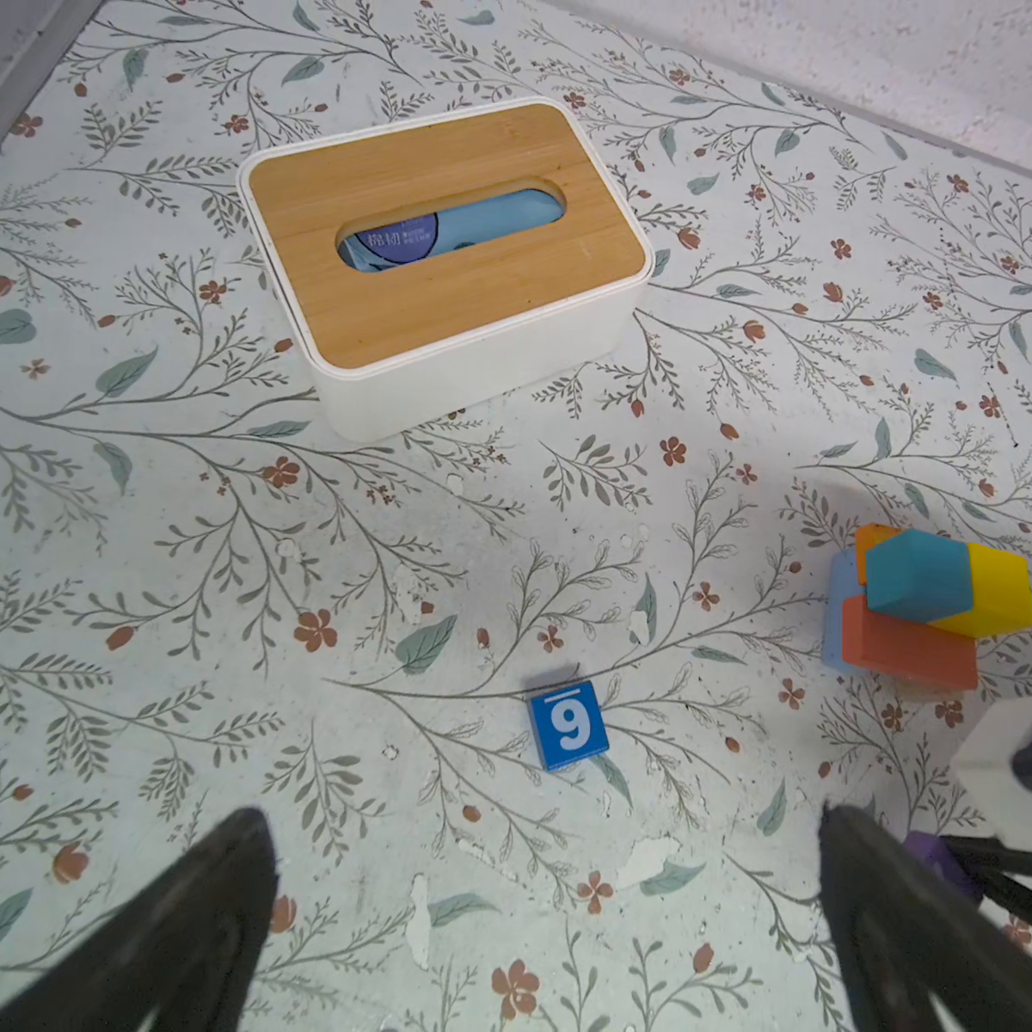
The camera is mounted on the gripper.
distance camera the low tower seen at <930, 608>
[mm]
255mm

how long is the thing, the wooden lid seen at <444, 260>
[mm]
169mm

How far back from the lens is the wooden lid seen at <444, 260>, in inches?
10.7in

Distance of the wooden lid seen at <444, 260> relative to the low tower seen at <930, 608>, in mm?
266mm

